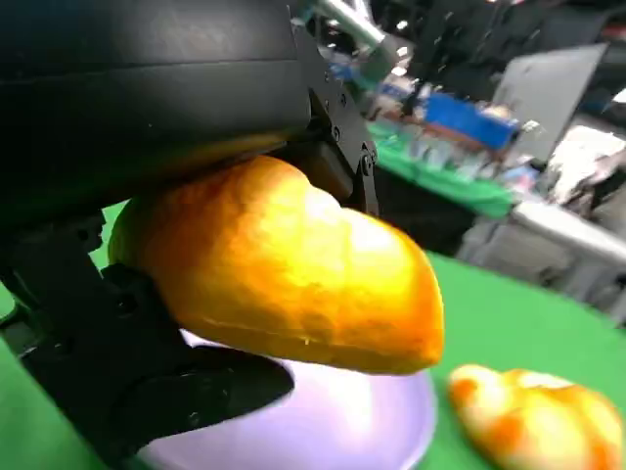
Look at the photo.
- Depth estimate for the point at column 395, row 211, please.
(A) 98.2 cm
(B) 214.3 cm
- A
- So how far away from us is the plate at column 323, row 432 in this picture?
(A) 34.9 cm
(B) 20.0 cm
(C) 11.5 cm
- B
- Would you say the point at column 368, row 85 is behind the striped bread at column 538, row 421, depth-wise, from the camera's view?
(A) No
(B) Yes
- B
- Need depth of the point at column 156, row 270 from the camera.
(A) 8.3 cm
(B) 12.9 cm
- A
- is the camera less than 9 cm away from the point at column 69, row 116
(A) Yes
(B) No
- A
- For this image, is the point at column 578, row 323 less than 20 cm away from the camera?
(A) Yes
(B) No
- B
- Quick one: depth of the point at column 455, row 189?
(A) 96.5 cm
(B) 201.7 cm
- A
